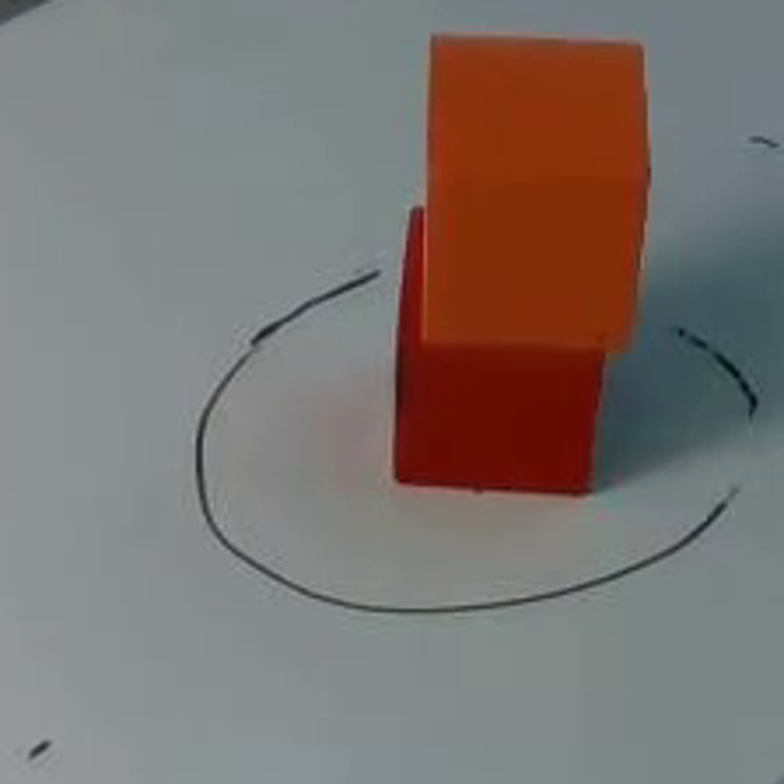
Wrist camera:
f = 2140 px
Q: How much jaw opening does the orange cube at column 537, row 124 require?
(1) 0.05 m
(2) 0.03 m
(3) 0.02 m
(4) 0.01 m
A: 1
Q: In three-dimensional space, how far apart are the orange cube at column 537, row 124 and the hand-drawn black circle at column 320, row 596?
(1) 0.20 m
(2) 0.12 m
A: 2
Q: So how far away from us is the hand-drawn black circle in this picture?
(1) 0.52 m
(2) 0.24 m
(3) 0.11 m
A: 1
